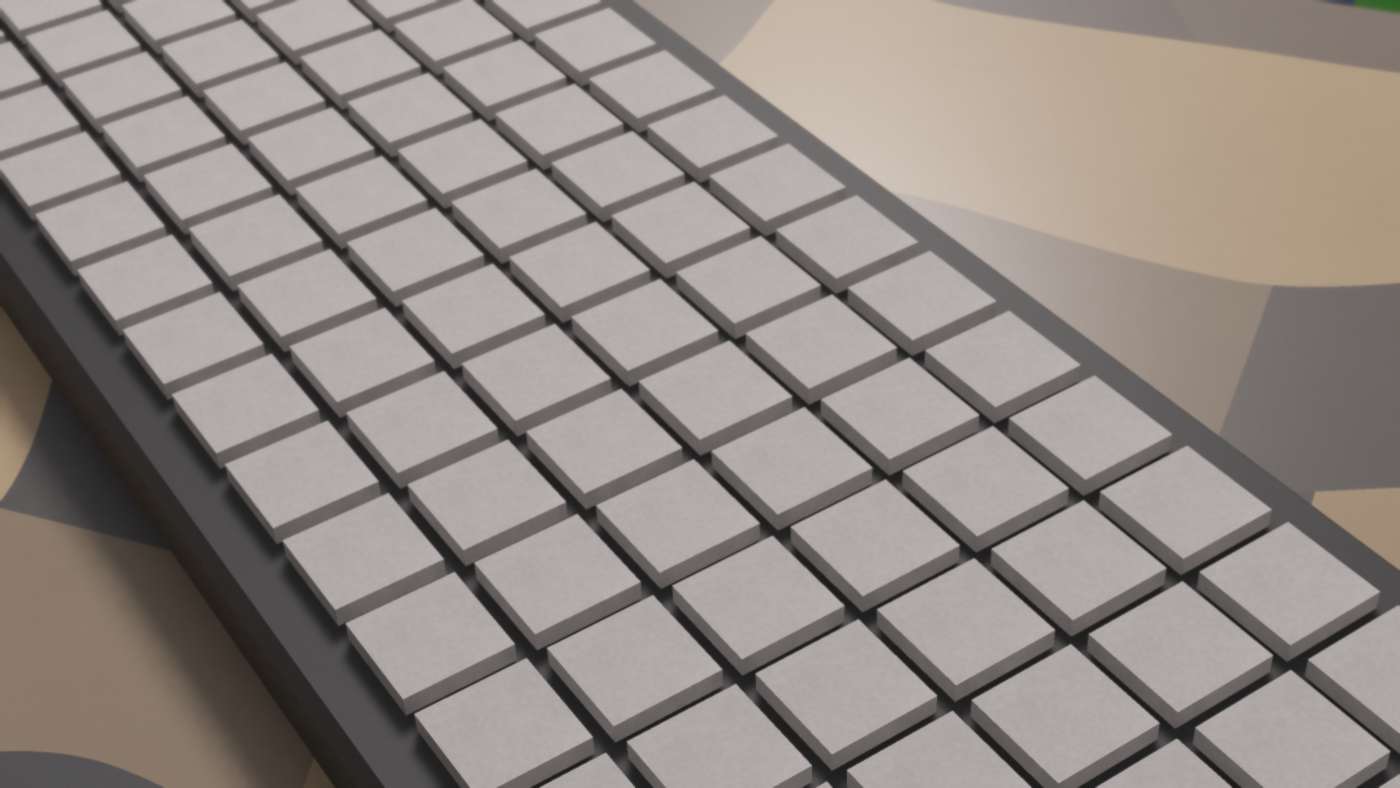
Next: the spot at pixel 40,2 or the spot at pixel 514,246, which is closer to the camera? -> the spot at pixel 514,246
If I'm looking through this camera, how far away is the spot at pixel 781,672? -> 0.264 m
How far does the camera sit from the spot at pixel 247,456? -> 0.300 m
Verify: the spot at pixel 746,437 has smaller depth from the camera than the spot at pixel 564,64. Reply YES or NO. -> YES
Camera distance of the spot at pixel 1387,384? -> 0.329 m
